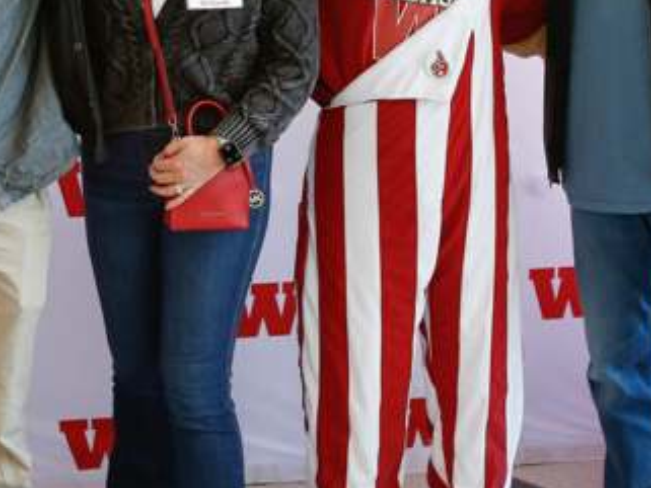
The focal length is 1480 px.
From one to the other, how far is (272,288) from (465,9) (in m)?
1.21

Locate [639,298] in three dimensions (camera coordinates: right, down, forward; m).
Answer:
(0.60, 0.10, 2.83)

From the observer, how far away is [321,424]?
8.84 feet

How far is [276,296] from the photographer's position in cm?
359

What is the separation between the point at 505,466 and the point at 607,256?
43 cm

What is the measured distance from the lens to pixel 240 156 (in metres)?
2.42

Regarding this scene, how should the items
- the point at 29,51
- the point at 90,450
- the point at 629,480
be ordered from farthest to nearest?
the point at 90,450 → the point at 629,480 → the point at 29,51

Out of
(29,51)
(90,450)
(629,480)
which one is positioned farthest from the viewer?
(90,450)

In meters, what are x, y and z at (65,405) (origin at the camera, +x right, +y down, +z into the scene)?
(-0.62, 0.39, 3.52)

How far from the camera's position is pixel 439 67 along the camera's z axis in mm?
2566

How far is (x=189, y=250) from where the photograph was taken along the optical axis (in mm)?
2481

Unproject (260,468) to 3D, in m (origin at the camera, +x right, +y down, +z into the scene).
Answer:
(-0.16, 0.55, 3.65)

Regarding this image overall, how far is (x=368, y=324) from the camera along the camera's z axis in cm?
265

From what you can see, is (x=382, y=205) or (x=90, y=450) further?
(x=90, y=450)

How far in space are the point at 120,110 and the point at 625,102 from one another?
34.4 inches

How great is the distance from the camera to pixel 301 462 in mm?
3679

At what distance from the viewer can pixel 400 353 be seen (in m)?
2.67

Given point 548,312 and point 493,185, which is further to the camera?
point 548,312

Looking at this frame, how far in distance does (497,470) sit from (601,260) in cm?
44

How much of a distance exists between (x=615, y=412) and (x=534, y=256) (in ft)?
2.85

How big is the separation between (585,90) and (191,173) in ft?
2.43

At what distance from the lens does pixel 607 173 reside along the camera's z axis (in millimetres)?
2626

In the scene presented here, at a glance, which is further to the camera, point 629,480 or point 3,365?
point 629,480
